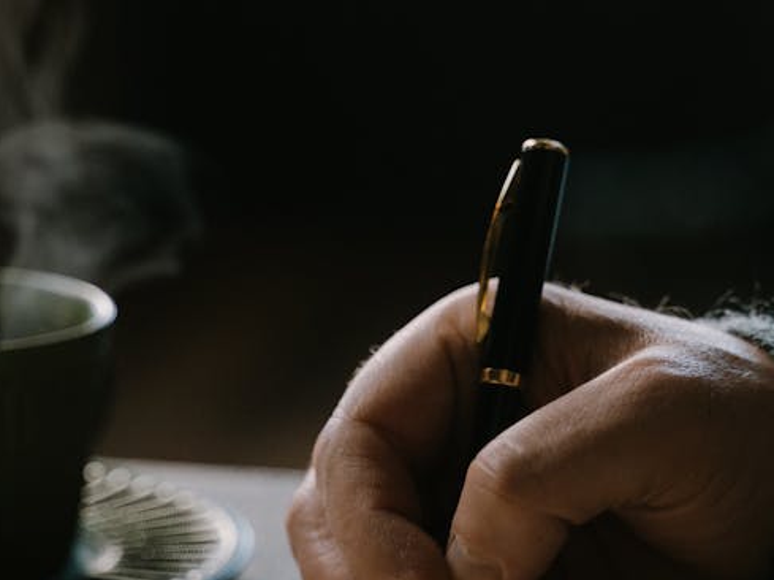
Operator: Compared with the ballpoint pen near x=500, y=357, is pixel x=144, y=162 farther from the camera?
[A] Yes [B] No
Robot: A
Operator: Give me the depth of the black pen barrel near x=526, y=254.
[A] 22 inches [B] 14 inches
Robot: A
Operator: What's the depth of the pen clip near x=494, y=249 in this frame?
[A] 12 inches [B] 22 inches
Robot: B
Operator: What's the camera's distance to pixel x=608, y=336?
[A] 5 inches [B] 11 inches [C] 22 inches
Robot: C
